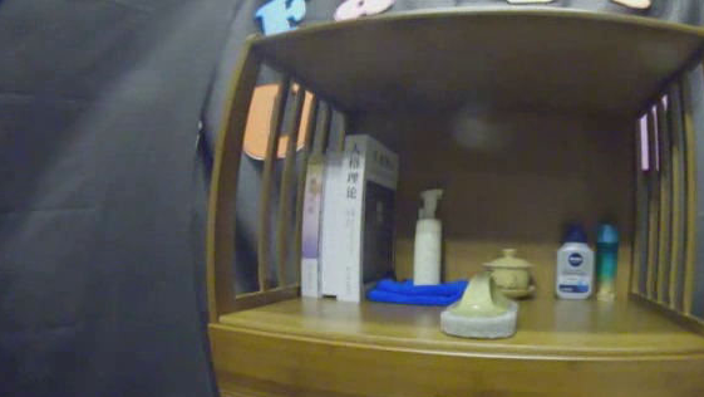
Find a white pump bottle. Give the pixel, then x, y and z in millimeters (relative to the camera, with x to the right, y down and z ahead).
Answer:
(428, 239), at (133, 81, 689)

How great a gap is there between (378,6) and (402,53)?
70.4cm

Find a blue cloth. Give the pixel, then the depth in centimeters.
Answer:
(416, 292), 61.2 centimeters

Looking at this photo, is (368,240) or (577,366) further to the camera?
(368,240)

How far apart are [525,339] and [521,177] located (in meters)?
0.45

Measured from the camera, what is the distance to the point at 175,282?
122.9 cm

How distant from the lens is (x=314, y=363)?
39.5 cm

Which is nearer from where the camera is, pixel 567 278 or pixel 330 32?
pixel 330 32

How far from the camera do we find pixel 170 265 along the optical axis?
122.2cm

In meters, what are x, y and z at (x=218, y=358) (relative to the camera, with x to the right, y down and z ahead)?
(-0.180, 0.204, 0.443)

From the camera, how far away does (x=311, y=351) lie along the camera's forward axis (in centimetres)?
39.7

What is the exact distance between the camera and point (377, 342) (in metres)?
0.38

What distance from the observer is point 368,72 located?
61.4cm

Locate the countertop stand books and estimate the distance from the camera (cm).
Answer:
(353, 217), 64.5 cm

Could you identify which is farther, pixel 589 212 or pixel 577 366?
pixel 589 212

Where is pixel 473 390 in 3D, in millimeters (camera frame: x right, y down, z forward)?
(103, 204, 325)

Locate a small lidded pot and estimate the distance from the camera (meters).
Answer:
[511,271], 0.624 meters

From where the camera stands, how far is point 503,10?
15.40 inches

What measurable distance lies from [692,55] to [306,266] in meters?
0.66

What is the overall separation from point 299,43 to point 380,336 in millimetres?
437

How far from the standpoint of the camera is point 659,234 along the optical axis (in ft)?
1.56
